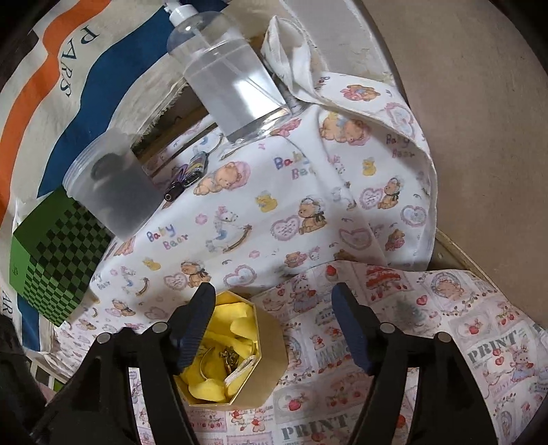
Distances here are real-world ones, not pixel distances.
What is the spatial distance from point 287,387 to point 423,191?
0.23 m

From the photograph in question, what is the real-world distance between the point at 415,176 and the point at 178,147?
0.29 m

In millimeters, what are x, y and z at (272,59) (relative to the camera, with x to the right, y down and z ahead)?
(-2, -155, 144)

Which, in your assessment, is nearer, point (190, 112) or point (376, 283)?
point (376, 283)

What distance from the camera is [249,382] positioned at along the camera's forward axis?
0.13 metres

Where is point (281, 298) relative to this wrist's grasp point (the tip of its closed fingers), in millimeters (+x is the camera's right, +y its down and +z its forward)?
(6, 37, 91)

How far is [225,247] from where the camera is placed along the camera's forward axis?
0.641 ft

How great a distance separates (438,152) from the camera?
0.13 meters

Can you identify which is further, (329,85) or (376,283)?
(376,283)

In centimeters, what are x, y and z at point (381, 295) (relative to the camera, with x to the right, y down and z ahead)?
(10.3, 6.2, 17.6)

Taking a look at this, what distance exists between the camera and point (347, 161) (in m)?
0.17

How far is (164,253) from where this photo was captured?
185 mm

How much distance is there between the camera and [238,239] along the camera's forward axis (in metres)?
0.19

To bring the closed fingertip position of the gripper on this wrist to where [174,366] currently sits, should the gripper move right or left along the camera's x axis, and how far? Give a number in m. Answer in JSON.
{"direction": "left", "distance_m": 0.038}

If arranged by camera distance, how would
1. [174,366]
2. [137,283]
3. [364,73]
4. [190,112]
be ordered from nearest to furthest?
1. [174,366]
2. [364,73]
3. [137,283]
4. [190,112]

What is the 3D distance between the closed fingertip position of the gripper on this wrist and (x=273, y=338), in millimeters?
67

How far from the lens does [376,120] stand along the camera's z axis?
128 millimetres

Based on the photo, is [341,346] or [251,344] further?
[251,344]

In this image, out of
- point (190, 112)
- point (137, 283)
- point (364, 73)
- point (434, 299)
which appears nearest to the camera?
point (434, 299)

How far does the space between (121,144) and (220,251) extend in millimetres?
157

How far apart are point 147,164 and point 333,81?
0.826 ft

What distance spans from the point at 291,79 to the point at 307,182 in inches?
3.87

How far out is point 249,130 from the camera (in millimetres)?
195

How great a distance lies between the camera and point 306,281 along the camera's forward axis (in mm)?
220

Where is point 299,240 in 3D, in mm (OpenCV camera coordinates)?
(25, 10, 208)

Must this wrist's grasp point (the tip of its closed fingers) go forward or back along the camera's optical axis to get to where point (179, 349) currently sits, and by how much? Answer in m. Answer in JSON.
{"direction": "back", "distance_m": 0.064}

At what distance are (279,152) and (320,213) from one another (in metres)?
0.07
